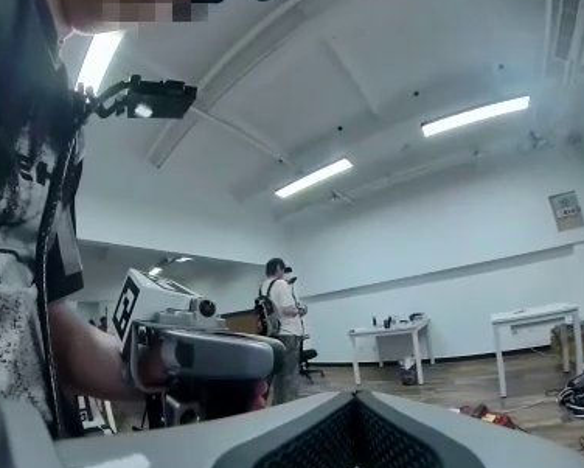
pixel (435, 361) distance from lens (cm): 268.8
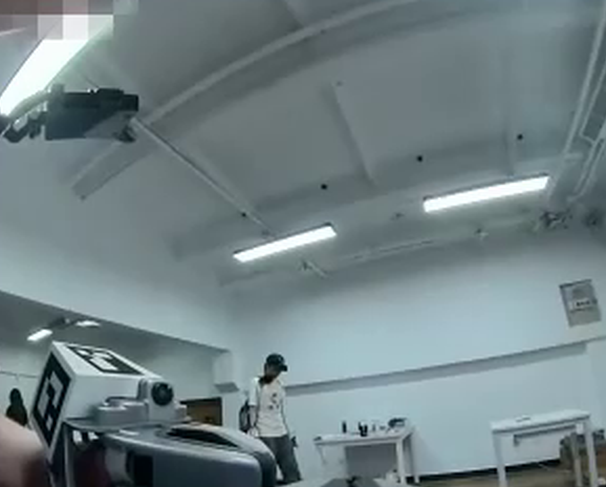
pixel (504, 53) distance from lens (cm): 212.8
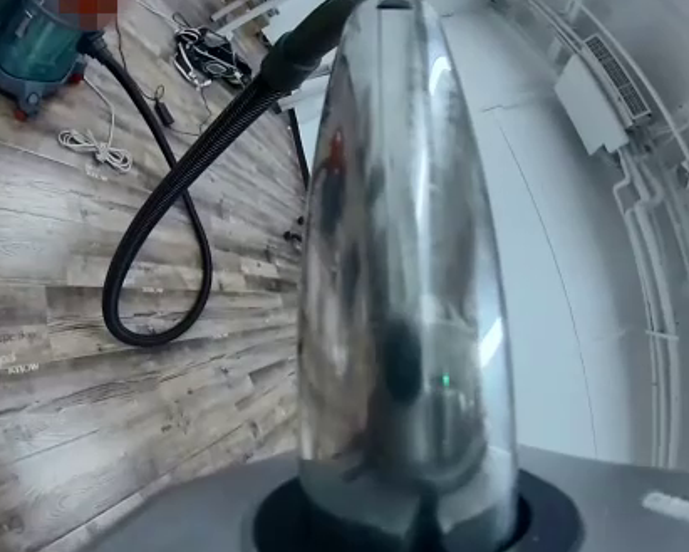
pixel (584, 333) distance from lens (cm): 164.3
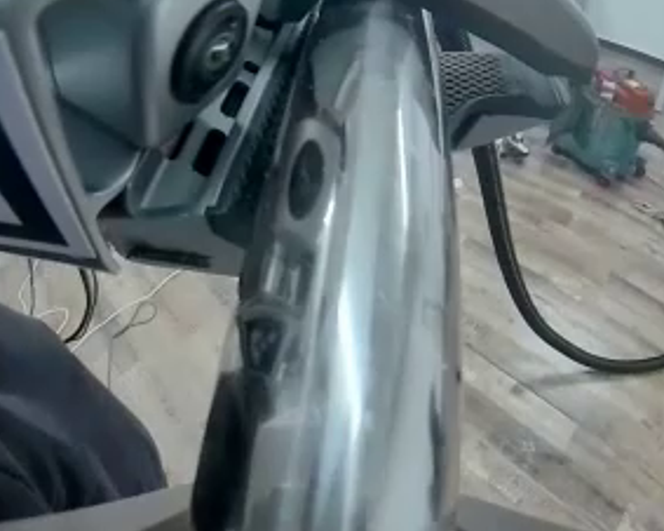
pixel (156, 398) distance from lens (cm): 89.1
